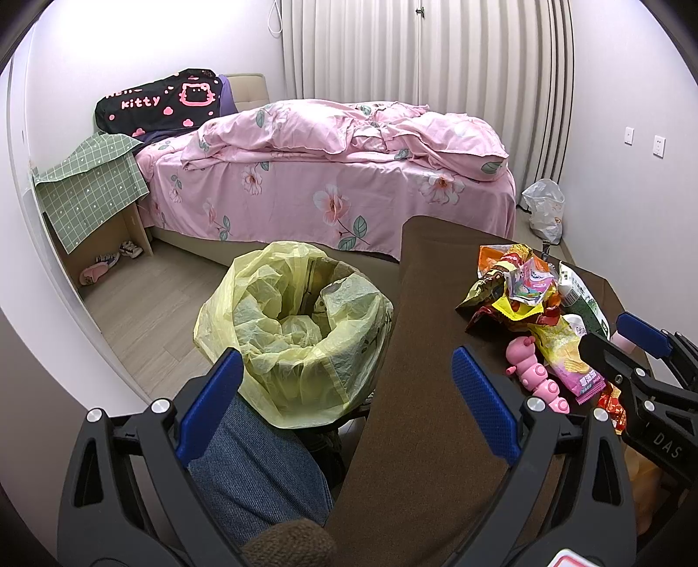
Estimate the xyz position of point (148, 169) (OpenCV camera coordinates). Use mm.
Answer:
(-1053, -589, 1057)

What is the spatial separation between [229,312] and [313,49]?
9.126 ft

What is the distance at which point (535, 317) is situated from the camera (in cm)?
24.4

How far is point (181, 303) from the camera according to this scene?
3.459 ft

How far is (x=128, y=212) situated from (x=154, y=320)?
0.79 metres

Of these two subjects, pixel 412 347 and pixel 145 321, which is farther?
pixel 145 321

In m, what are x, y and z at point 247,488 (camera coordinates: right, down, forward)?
(-0.093, 0.198, 0.184)

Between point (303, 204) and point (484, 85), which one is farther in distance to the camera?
point (484, 85)

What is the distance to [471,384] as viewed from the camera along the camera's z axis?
91 millimetres

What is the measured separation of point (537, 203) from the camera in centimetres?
147.1

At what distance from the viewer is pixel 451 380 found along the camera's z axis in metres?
0.24

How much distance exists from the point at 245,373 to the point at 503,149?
0.64 m

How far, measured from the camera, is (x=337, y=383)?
27.9cm

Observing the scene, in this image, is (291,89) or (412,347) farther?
(291,89)

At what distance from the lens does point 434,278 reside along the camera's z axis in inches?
14.35

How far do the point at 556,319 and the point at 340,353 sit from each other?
255mm

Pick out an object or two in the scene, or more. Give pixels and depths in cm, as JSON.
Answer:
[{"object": "pink caterpillar toy", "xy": [534, 371], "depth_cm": 22.0}, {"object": "brown table", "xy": [419, 393], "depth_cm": 22.9}, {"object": "trash bin", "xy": [296, 332], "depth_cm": 37.6}]

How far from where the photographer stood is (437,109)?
183.9 cm
